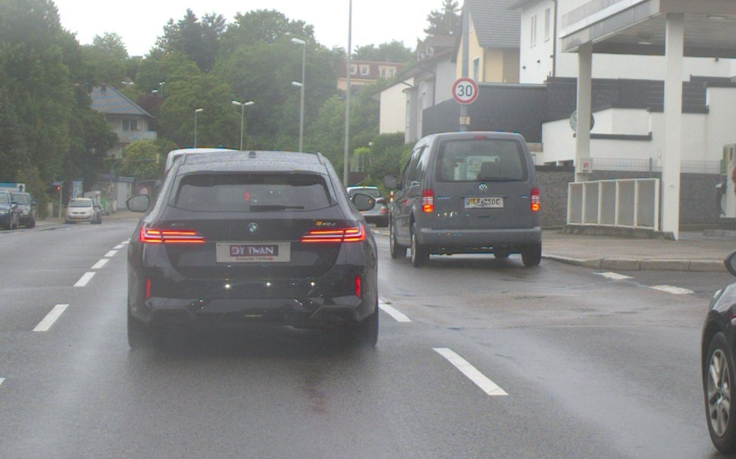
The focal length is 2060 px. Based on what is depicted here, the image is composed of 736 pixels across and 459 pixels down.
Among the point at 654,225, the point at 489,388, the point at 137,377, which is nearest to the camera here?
the point at 489,388

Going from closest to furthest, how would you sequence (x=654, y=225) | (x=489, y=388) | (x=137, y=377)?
(x=489, y=388) → (x=137, y=377) → (x=654, y=225)

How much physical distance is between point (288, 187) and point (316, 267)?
605 mm

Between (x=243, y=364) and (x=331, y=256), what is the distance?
3.18 feet

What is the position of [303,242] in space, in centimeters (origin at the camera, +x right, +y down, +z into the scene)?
(-45, 9, 1429)

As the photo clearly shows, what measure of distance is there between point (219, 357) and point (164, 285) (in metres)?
0.63

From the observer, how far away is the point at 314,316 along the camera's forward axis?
1437 centimetres

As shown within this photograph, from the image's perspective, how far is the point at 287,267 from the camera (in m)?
14.3

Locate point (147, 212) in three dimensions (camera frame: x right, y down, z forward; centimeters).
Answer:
(-184, -15, 1714)

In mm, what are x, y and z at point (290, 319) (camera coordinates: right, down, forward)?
(-539, 621, 14304)

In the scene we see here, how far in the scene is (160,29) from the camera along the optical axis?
14.2m

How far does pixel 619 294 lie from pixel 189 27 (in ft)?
28.1

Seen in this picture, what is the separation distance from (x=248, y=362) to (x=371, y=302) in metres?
1.02

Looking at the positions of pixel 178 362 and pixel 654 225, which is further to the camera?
pixel 654 225

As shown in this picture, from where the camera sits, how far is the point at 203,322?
1437 cm

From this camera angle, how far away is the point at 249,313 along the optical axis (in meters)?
14.3

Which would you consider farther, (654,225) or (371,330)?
(654,225)

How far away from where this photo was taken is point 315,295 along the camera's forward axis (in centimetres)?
1429

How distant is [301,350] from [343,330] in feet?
1.07

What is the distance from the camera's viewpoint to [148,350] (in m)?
14.4

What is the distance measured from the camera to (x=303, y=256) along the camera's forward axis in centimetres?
1431

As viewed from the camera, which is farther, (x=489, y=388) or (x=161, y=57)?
(x=161, y=57)

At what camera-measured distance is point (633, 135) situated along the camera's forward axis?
57939mm
